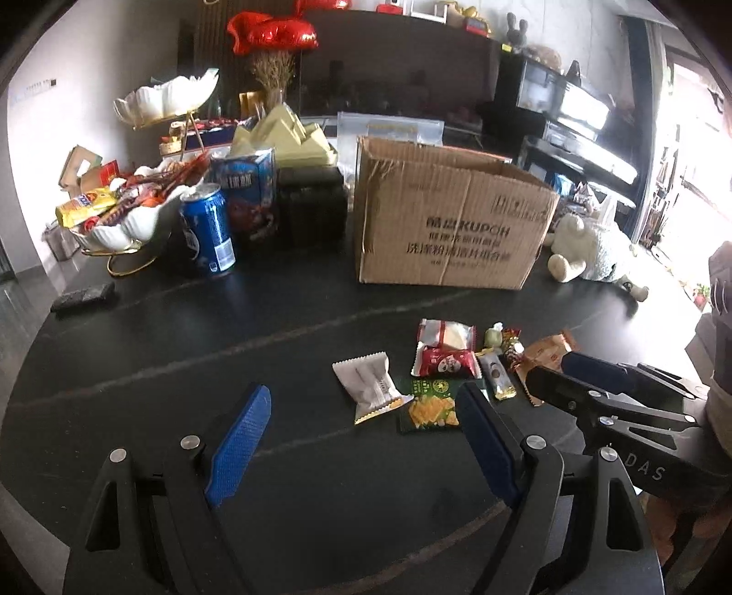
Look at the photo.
The Euclidean distance from point <369, 440> to the white pack @ <368, 386> measures 4.5 centimeters.
From the look of it, the dark table @ <183, 348> is 25.1 centimeters from the camera.
The direct distance between point <576, 465> and point <275, 299> works out to 31.0 centimeters.
The depth of point <576, 465> is 6.0 centimeters.
The distance between the lens and the white pack @ <368, 386> is 21.6 centimeters.
Of point <342, 77> and point <369, 440>, the more distant from the viewpoint is point <342, 77>.
The depth of point <417, 527> is 15.7 centimeters.
Measured point to point, the dark table @ <183, 348> and point <186, 255> are 18.7 centimeters apart.
